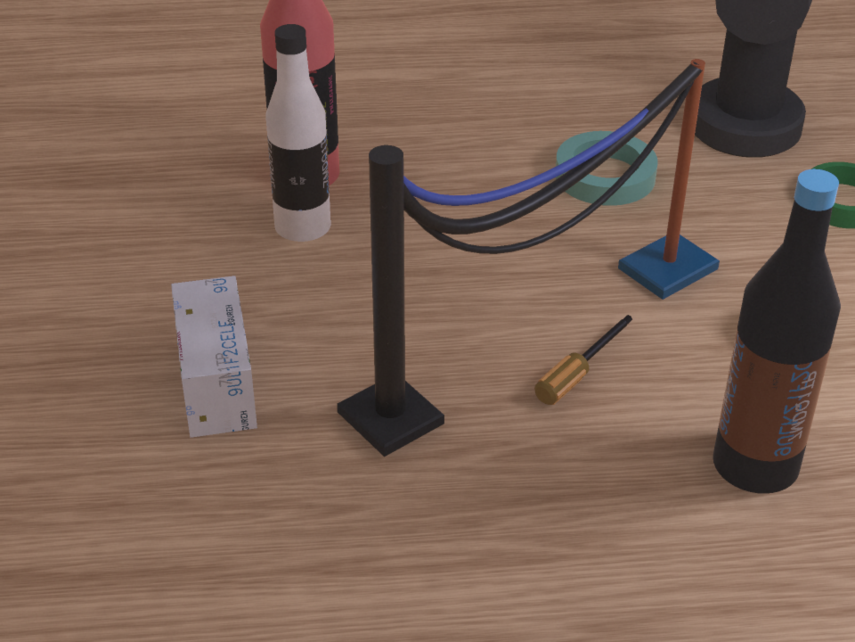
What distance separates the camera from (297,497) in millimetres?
1223

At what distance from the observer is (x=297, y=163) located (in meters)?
1.44

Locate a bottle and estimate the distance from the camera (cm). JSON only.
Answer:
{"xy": [781, 349], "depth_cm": 112.4}

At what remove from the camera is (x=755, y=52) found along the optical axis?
1.56 metres

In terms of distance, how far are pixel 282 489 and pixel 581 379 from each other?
30.1cm

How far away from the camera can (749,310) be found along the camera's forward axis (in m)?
1.13

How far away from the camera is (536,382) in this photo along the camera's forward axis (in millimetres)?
1334

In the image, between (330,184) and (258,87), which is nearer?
(330,184)

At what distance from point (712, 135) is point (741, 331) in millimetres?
526

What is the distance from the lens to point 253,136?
1.65 meters

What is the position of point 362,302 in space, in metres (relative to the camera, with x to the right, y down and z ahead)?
(-0.065, -0.018, 1.423)

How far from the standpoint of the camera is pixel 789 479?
1227 mm

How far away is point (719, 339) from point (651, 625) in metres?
0.36

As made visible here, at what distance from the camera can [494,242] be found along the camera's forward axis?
1.50m

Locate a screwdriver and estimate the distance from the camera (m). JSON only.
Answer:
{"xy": [573, 368], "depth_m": 1.313}

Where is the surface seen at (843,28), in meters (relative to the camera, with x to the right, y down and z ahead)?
(0.543, -0.380, 1.853)

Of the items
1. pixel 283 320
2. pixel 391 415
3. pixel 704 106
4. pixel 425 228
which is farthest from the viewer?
pixel 704 106

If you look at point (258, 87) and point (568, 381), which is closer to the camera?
point (568, 381)

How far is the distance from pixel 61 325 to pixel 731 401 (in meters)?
0.65
